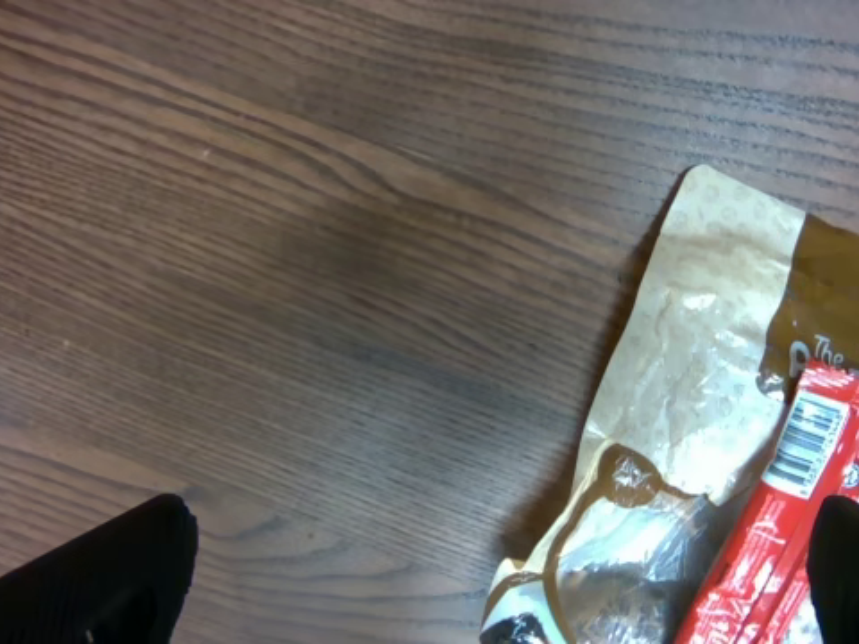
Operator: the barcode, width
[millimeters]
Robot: 15
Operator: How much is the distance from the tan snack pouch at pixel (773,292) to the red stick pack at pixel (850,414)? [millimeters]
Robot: 45
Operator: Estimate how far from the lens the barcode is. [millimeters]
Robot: 178
